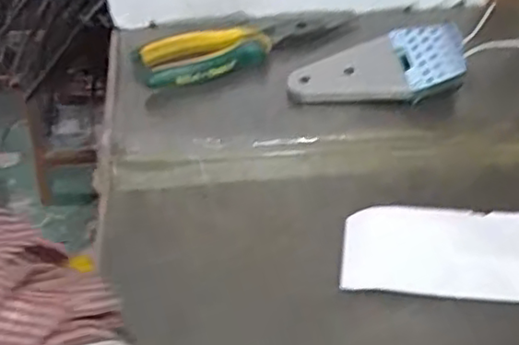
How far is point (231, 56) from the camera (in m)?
0.530
